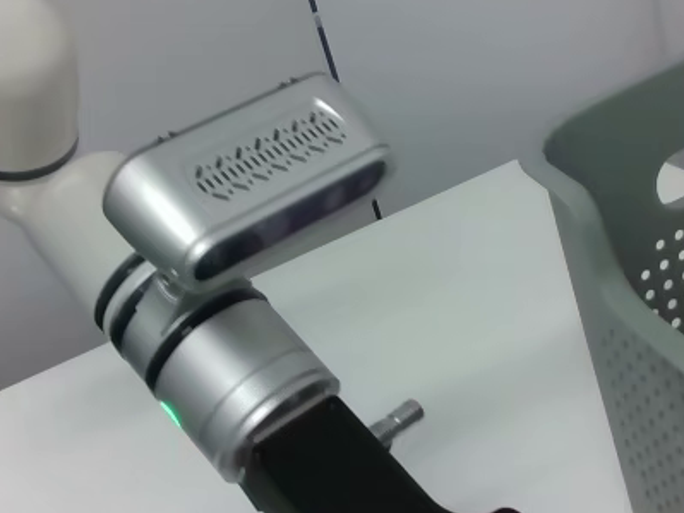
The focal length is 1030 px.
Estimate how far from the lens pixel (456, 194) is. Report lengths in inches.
34.4 in
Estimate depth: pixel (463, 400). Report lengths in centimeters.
61.8 cm
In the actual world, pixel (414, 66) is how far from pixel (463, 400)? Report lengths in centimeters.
39.7 cm
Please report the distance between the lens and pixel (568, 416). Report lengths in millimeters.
575 mm
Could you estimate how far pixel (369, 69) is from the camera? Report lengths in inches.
36.1 in
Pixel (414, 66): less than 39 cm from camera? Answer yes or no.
No
